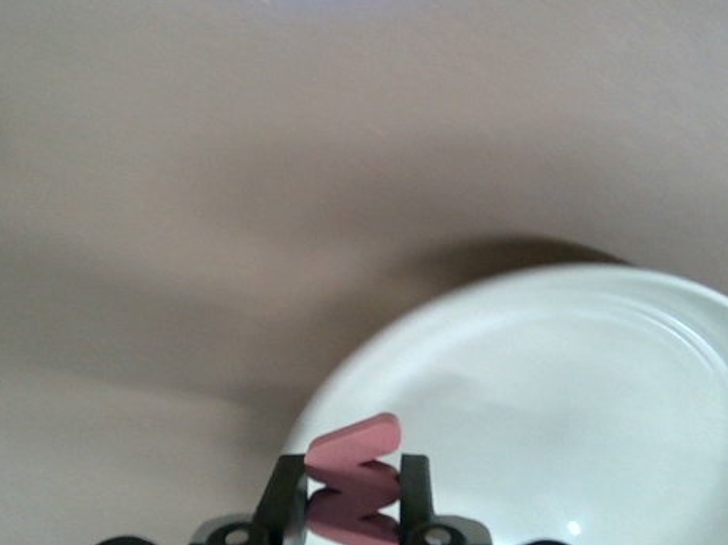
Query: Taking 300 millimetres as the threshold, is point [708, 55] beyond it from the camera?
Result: no
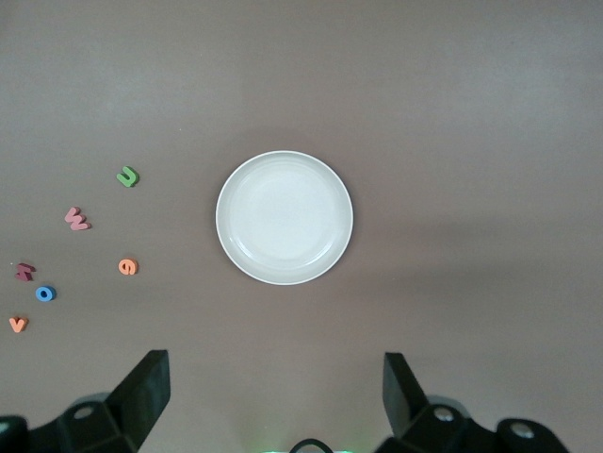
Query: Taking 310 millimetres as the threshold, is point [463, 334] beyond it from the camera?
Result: yes
